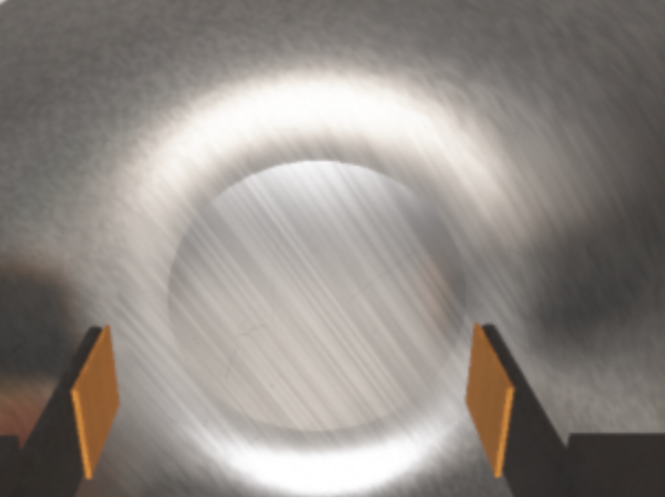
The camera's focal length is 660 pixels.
Is distance camera to point <202, 142> smaller than 200 millimetres? Answer: Yes.
How far from the camera would you say the bowl near <332, 248> is? No need to be exact. Answer: About 138 millimetres from the camera.
Now determine: point <387, 400> or point <526, 34>, which is farther from the camera? Answer: Point <387, 400> lies farther out.
What's the distance from my viewpoint to point <328, 423>? No need to be exact. Answer: 154 millimetres or so.
